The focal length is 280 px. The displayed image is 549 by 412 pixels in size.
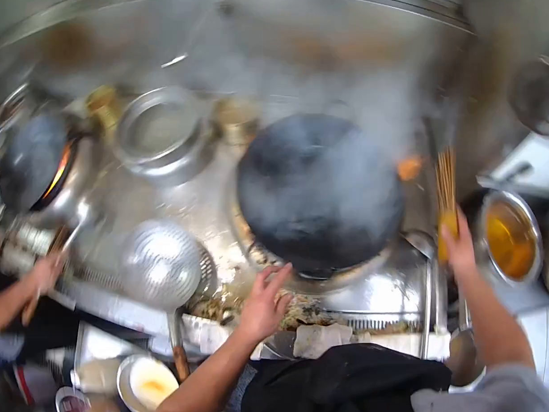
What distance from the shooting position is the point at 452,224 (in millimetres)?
512

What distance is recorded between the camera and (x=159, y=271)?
749mm

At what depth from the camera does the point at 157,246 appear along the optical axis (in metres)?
0.76

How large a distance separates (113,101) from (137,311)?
79.9 centimetres

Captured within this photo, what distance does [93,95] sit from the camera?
3.123 feet

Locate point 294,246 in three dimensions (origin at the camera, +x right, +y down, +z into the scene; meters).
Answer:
(0.048, 0.099, 0.665)

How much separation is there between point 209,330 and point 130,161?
63.1 cm

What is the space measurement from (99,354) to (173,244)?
46.5 centimetres

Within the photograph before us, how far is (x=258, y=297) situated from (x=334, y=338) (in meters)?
0.30

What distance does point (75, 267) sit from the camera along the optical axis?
2.567ft

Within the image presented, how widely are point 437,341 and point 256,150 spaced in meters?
0.77

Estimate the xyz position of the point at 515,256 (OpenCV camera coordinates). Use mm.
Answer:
(744, 174, 598)

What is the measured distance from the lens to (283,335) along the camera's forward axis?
67.5 centimetres

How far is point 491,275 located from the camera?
21.75 inches

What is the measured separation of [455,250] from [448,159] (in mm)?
216

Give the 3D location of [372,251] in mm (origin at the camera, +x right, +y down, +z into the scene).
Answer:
(239, 113, 639)

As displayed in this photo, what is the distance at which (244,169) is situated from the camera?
0.65 metres

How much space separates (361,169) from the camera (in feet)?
2.04
